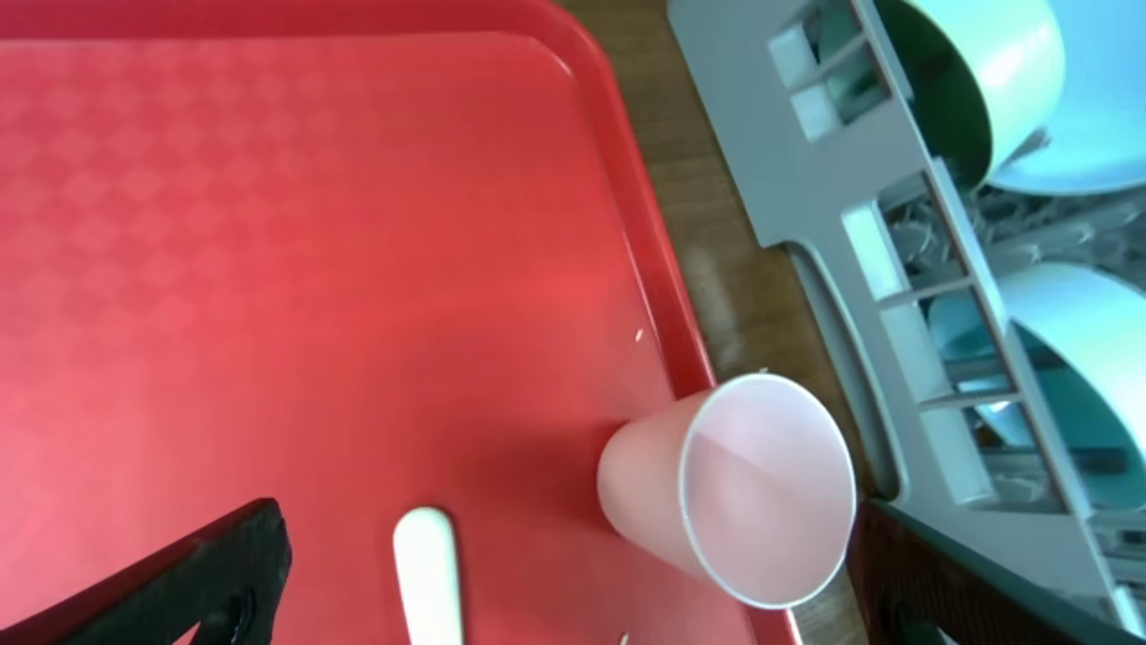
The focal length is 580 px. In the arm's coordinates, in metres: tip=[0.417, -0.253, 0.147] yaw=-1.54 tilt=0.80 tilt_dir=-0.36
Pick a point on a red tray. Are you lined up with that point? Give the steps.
Red tray: pixel (348, 316)
Spot straight below the gripper: (430, 500)
Offset right in the picture: about -0.039 m
Offset up in the picture: about 0.071 m
Picture right, in the arm's axes = (cos(yaw), sin(yaw)) = (cos(-1.54), sin(-1.54)) = (0.031, -1.000)
Picture up, in the arm's axes = (-sin(yaw), cos(yaw)) = (1.000, 0.031)
Move = offset right * picture right + offset up * picture up = -0.039 * (0.031, -1.000) + 0.071 * (1.000, 0.031) = (0.070, 0.041) m
New position = tip + move = (0.417, -0.253) + (0.070, 0.041) = (0.487, -0.212) m
Length of the move = sqrt(0.070^2 + 0.041^2) = 0.081 m
Lined up (within 0.02 m)? 0.081 >= 0.02, so no
